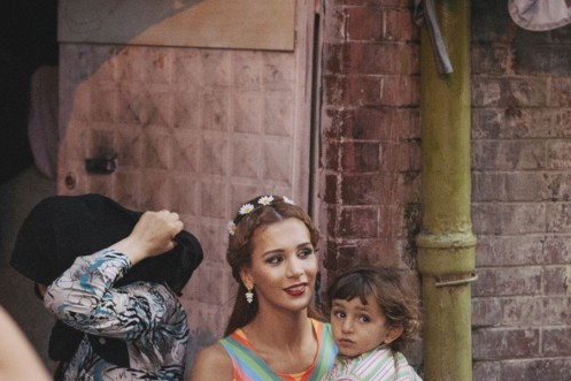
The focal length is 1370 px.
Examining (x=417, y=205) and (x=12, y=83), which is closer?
(x=417, y=205)

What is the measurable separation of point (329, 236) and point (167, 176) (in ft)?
3.17

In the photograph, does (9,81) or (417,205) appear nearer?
(417,205)

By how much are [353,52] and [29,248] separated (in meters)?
1.40

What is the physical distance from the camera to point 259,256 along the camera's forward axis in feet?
14.4

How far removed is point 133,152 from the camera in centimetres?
593

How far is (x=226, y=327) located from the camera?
5.02 meters

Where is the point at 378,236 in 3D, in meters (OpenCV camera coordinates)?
(0.35, 0.18, 5.20)

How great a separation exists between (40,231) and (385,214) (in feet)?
4.31

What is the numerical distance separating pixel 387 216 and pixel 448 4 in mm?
825

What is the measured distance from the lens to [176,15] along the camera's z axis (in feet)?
18.6

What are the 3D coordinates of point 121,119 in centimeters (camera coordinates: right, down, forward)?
(-72, -31, 597)

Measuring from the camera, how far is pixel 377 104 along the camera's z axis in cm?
517

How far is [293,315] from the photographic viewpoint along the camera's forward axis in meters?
4.48

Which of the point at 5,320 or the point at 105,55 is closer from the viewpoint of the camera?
the point at 5,320

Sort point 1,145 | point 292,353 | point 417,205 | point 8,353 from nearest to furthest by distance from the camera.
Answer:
point 8,353, point 292,353, point 417,205, point 1,145

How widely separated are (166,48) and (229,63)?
384mm

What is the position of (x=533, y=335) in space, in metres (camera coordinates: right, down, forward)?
(1.02, 0.59, 5.59)

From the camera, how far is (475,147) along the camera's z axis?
17.6 ft

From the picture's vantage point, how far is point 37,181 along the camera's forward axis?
23.0 ft

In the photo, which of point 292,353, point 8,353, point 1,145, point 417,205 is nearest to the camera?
point 8,353

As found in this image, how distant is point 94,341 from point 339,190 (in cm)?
107

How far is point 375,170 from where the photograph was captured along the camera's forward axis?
5.18 metres
